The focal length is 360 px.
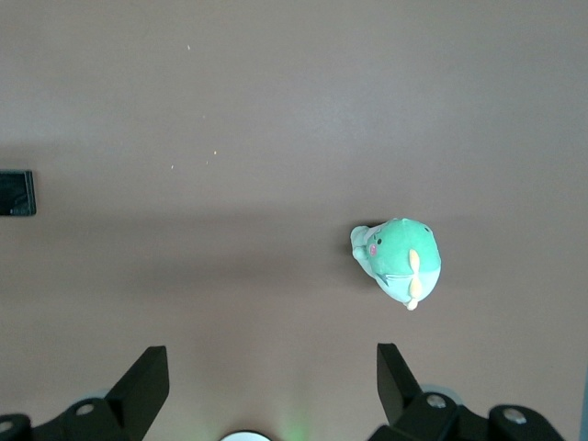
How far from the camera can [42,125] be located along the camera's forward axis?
622mm

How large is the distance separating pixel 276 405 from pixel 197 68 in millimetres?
653

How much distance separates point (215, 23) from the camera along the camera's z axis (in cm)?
58.5

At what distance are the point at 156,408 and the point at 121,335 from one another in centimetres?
63.9

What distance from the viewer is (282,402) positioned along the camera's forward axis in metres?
0.711

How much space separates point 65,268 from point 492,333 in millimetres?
823

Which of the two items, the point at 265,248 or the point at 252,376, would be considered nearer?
the point at 265,248

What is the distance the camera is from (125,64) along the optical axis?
1.969 feet

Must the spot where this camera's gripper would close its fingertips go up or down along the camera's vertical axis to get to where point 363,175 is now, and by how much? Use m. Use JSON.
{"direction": "up", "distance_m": 0.142}

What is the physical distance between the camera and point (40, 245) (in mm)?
661

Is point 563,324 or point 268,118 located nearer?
point 268,118

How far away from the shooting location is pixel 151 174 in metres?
0.633

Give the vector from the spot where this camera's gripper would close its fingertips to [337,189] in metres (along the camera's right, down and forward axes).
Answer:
(0.084, -0.117, 0.468)

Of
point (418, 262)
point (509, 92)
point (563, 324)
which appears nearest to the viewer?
point (418, 262)

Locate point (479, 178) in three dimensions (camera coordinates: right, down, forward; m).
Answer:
(0.322, -0.076, 0.623)

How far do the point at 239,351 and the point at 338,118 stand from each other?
47.6cm

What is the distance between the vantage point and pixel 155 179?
2.084ft

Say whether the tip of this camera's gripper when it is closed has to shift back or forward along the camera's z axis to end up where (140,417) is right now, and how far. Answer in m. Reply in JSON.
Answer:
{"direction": "back", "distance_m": 0.040}

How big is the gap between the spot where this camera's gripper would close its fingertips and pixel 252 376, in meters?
0.596

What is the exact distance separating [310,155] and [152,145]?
0.281m

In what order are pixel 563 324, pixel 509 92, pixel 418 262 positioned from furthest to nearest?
pixel 563 324 → pixel 509 92 → pixel 418 262

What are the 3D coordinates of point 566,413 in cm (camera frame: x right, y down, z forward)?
(53.7, 38.2, 70.3)

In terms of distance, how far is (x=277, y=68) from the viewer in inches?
23.49

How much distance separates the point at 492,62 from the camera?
1.930 ft

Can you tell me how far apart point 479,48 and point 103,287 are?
0.793m

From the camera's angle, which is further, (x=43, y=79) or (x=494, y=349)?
(x=494, y=349)

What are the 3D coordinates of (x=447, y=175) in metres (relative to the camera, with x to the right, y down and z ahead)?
(0.267, -0.081, 0.623)
